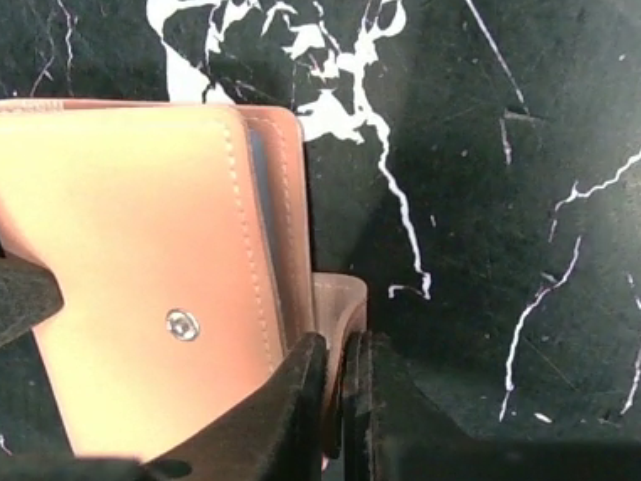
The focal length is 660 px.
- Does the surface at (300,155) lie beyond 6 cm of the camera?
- Yes
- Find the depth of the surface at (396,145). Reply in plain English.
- 14.1 cm or so.
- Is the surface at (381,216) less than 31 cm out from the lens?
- Yes
